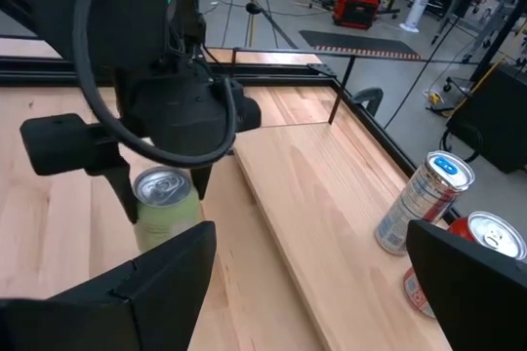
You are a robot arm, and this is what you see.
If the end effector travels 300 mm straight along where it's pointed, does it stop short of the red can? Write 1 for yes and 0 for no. 0
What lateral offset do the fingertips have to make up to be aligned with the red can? Right: 171 mm
